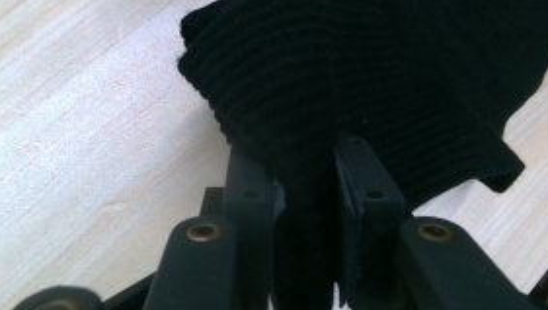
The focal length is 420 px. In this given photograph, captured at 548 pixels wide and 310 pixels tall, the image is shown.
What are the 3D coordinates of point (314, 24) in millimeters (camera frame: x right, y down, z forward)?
(11, -34, 109)

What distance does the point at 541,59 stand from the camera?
19.6 cm

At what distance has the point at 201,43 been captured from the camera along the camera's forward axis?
0.335ft

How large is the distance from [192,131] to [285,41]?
6.7 centimetres

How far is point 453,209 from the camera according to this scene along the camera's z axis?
186 millimetres

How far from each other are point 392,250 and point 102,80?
0.12 meters

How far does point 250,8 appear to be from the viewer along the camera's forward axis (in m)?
0.10

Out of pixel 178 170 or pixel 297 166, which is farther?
pixel 178 170

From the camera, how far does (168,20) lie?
15.6cm

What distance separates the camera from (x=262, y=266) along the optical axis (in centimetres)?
7.8

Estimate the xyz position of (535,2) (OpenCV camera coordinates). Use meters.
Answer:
(0.120, -0.070, 0.196)

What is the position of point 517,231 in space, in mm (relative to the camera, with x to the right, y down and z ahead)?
(109, 34, 195)

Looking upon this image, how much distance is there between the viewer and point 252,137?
95 millimetres

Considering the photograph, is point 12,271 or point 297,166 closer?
point 297,166

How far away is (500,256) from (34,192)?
0.19 m

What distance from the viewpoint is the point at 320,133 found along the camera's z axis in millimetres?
98

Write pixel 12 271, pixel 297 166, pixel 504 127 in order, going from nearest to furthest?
pixel 297 166, pixel 12 271, pixel 504 127

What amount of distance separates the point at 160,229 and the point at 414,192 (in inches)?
3.45

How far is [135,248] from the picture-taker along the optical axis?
14.9 cm

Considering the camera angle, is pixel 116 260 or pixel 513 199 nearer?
pixel 116 260

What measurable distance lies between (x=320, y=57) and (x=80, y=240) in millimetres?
103

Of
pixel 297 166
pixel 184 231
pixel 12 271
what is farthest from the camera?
pixel 12 271

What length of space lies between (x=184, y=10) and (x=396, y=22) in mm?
87
